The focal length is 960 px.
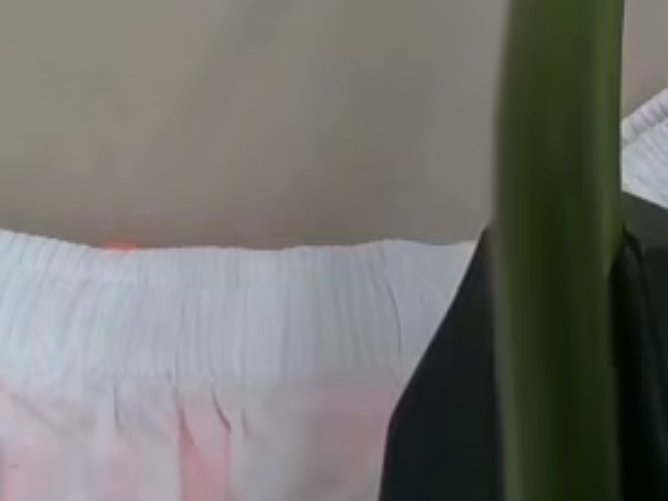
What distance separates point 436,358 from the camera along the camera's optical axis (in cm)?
7.5

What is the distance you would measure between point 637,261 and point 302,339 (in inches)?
5.28

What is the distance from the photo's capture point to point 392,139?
0.819ft

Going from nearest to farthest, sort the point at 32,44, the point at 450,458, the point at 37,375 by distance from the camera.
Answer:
the point at 450,458, the point at 37,375, the point at 32,44

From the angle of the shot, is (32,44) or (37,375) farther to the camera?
(32,44)

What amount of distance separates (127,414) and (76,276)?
0.110 feet

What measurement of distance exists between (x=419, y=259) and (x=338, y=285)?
0.71 inches

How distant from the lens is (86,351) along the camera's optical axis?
8.40 inches

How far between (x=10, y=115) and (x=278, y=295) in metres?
0.096

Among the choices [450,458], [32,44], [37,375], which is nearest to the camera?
[450,458]

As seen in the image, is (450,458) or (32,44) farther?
(32,44)

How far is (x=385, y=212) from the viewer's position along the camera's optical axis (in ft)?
0.790

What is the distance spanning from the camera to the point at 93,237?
0.796 ft

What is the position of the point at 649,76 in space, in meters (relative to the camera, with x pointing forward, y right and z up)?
(0.255, 0.087, 0.048)

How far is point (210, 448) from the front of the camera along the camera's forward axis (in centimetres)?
20.1

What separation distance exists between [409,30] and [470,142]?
0.129 feet

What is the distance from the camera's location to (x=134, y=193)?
0.811ft

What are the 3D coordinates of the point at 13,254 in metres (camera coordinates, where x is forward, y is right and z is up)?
(0.222, -0.069, 0.000)

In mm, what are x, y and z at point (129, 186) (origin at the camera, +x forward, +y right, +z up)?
(248, -50, 17)

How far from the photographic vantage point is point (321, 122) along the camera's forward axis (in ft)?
0.829

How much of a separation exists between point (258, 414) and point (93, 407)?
3.5cm

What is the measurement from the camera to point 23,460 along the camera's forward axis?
207 mm
